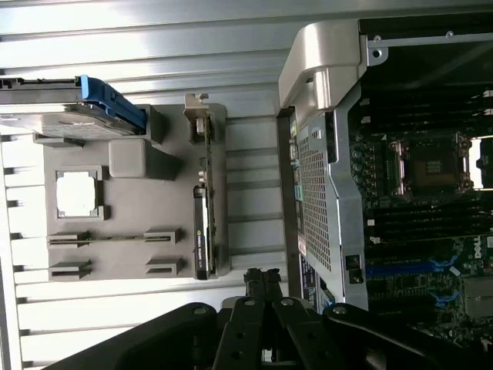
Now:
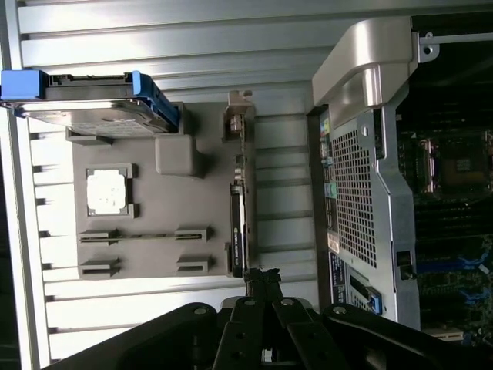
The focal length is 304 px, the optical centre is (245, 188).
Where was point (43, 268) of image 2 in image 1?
[15, 270]
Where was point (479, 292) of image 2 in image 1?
[449, 294]
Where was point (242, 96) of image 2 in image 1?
[198, 99]
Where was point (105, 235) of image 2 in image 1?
[74, 237]
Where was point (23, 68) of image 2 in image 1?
out of view
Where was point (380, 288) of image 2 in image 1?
[333, 292]
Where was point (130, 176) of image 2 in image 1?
[100, 178]
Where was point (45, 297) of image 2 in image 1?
[17, 299]
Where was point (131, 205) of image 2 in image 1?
[101, 207]
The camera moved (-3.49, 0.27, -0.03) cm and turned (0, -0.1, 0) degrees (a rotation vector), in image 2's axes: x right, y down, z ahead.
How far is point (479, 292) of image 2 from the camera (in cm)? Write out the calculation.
Same point in image 1: (449, 294)
Lens distortion: small
Corrected for the turn = (449, 294) rotated by (0, 0.1, 0) degrees = (450, 294)
Shift in x = 450 − 479 = -29 px
Pixels from centre = 450 − 245 = 205 px
Depth = (focal length × move right − pixels from centre × move ahead) ÷ shift = (304 × (-3.49) − 205 × (-0.03)) ÷ (-29) = (-1060.96 − (-6.15)) ÷ (-29) = -1054.81 ÷ (-29) = 36.4 cm
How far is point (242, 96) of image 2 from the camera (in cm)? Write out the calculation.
Same point in image 1: (198, 99)
Lens distortion: small
Corrected for the turn = (198, 99) rotated by (0, 0.1, 0) degrees = (199, 99)
Shift in x = 199 − 242 = -43 px
Pixels from centre = 199 − 245 = -46 px
Depth = (focal length × move right − pixels from centre × move ahead) ÷ shift = (304 × (-3.49) − (-46) × (-0.03)) ÷ (-43) = (-1060.96 − 1.38) ÷ (-43) = -1062.34 ÷ (-43) = 24.7 cm
